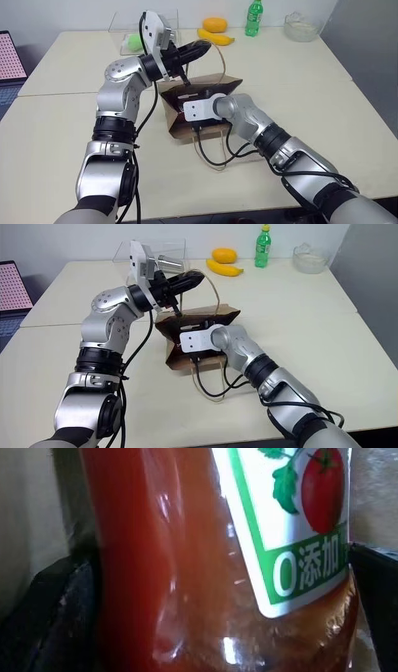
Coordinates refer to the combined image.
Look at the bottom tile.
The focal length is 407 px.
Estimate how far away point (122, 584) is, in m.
0.081
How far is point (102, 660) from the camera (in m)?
0.090
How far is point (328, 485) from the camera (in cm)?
7.9
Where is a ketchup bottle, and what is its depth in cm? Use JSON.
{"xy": [214, 483], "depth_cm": 7.1}
